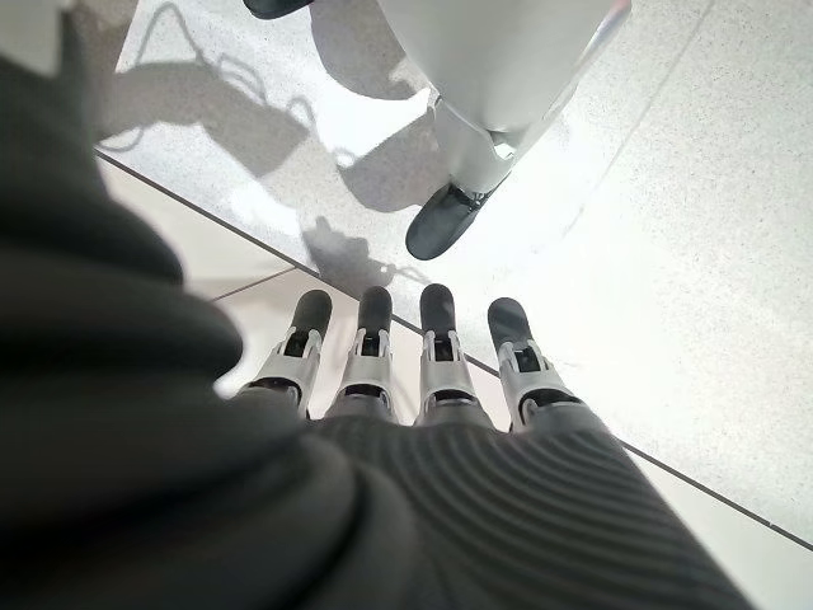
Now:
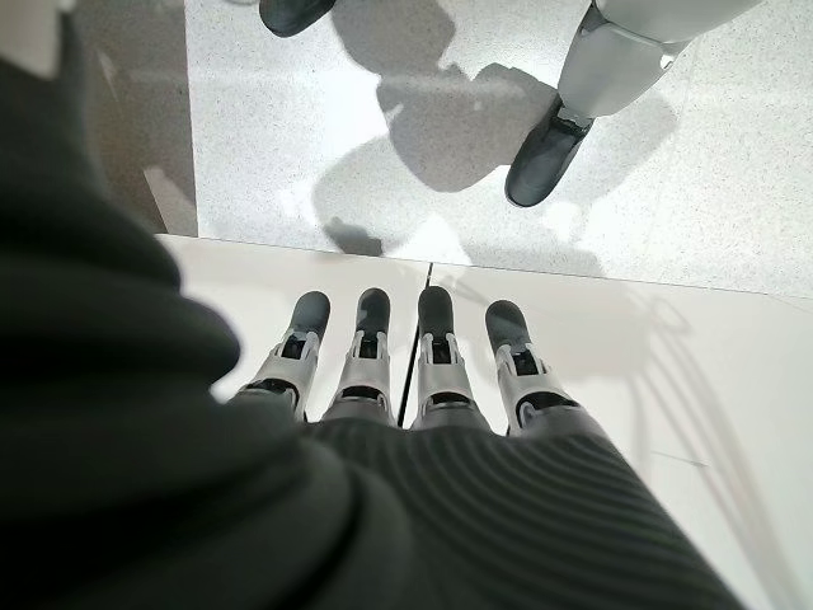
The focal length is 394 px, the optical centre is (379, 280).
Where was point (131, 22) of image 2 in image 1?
out of view
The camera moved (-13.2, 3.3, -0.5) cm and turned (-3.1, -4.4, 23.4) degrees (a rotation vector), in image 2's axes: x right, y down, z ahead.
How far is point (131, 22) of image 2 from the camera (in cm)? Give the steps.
Match in image 1: out of view, so can't triangulate
Estimated depth: about 60.8 cm
